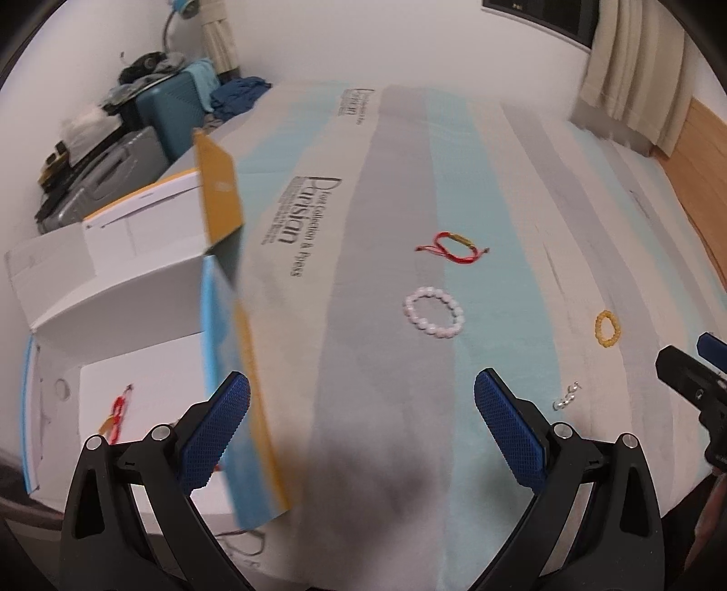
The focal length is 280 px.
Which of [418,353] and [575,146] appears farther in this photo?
[575,146]

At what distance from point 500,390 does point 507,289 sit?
0.993 ft

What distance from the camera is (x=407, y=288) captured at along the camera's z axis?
34.8 centimetres

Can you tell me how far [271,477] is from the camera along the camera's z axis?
0.651 feet

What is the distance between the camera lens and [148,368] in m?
0.276

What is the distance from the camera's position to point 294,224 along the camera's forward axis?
42.3cm

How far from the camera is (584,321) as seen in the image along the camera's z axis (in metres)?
0.313

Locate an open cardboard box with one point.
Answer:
(113, 291)

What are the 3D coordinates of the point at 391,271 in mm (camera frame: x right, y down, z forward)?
(39, -36, 365)

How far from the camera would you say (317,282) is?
1.156 feet

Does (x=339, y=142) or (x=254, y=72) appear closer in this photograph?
(x=339, y=142)

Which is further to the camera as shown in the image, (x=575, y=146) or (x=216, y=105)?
(x=216, y=105)

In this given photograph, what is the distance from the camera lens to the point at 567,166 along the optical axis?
591 mm

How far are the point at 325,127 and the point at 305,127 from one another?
2.30 inches

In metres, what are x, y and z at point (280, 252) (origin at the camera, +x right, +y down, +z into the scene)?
(-0.117, -0.066, 0.386)

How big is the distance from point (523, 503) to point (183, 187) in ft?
2.100

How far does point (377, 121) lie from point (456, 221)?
46.4cm

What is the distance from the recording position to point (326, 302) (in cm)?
33.6
